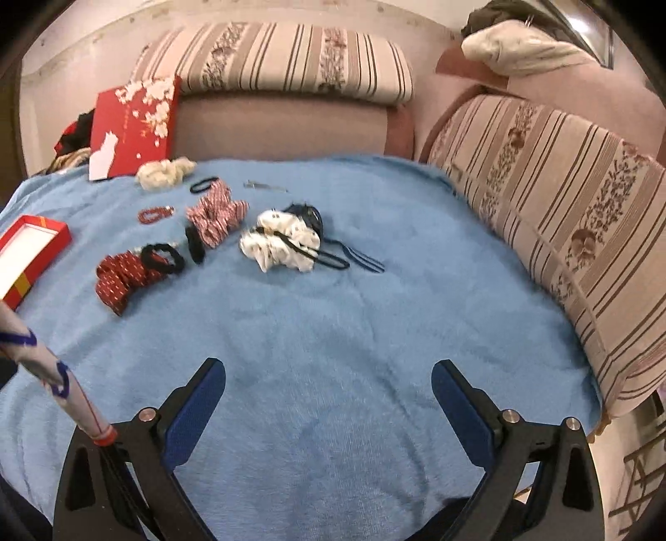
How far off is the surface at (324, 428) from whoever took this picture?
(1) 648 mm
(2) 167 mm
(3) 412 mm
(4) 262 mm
(2)
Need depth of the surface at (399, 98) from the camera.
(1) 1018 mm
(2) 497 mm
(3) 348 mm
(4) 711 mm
(2)
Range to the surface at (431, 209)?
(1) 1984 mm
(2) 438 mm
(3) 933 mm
(2)
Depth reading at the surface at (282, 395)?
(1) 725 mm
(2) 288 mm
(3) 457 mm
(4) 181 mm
(4)
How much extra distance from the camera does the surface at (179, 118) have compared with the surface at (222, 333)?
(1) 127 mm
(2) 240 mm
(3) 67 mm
(2)
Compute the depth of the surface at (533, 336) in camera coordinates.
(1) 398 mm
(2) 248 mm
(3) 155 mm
(2)
